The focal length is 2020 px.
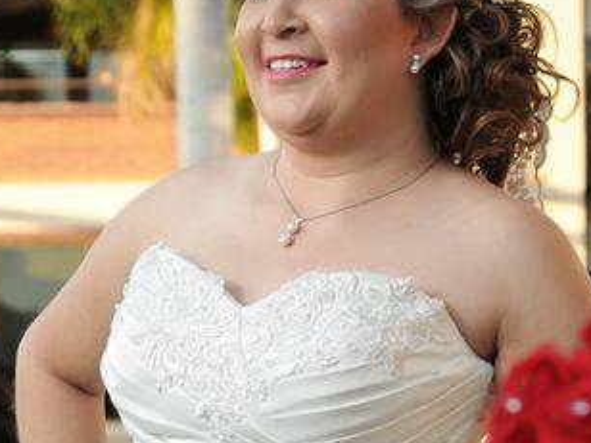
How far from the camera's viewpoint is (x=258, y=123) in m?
18.2

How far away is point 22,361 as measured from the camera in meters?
3.33

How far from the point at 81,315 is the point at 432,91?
2.23 feet

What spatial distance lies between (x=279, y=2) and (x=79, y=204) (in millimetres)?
24492

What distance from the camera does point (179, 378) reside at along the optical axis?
112 inches

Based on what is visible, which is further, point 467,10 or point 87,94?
point 87,94

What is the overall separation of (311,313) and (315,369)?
0.27 ft

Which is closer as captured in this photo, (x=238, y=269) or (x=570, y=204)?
(x=238, y=269)

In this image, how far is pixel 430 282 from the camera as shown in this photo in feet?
9.27

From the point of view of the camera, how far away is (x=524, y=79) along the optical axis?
3.18 meters

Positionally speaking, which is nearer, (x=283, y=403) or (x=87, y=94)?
(x=283, y=403)

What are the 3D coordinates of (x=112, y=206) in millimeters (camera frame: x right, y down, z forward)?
(-2463, -207, 27193)

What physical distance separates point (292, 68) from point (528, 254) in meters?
0.43

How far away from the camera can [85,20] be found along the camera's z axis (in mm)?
19335

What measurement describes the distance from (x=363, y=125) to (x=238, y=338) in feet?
1.25

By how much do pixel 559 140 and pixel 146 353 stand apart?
2360 cm

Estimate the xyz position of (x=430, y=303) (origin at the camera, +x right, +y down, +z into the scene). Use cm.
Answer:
(19, 11, 278)

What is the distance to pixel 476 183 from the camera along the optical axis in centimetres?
294

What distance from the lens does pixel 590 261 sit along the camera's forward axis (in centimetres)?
2818

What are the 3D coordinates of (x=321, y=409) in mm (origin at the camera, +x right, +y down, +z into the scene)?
(35, 254, 2727)

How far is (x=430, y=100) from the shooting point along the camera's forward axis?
3110 millimetres
